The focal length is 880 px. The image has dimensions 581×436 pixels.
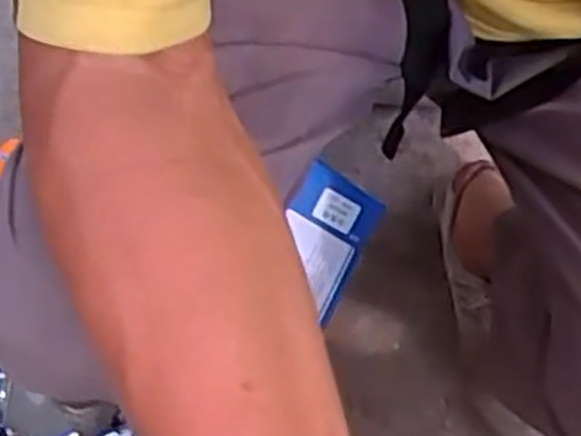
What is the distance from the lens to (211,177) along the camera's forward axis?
0.296 meters

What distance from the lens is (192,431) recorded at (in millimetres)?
254

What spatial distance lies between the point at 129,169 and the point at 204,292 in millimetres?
47

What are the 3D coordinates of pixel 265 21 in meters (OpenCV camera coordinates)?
(-0.013, -0.095, 0.431)

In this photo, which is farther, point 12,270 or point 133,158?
point 12,270

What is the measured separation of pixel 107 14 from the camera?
11.66 inches

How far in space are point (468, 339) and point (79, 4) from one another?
2.072 ft

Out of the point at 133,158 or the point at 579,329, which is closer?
the point at 133,158

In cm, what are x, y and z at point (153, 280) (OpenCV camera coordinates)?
(-4.2, 1.9, 26.8)

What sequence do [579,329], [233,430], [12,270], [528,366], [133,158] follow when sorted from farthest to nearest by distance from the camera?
[528,366], [579,329], [12,270], [133,158], [233,430]

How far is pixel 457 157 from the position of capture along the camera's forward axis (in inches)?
36.67

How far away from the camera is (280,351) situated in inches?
10.99

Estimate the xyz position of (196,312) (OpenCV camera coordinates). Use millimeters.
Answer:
(-29, 29, 267)

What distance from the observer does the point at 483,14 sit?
530 mm

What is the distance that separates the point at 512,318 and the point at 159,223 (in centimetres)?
46.9

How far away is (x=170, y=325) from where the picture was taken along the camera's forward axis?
264 millimetres

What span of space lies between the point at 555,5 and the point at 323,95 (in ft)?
0.483

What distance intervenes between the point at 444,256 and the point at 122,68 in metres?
0.604

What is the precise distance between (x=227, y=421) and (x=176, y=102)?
0.115 metres

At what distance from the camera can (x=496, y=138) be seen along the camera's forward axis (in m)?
0.636

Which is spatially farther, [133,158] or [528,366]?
[528,366]

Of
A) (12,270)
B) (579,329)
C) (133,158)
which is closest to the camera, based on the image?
(133,158)

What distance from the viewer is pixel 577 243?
1.738 ft
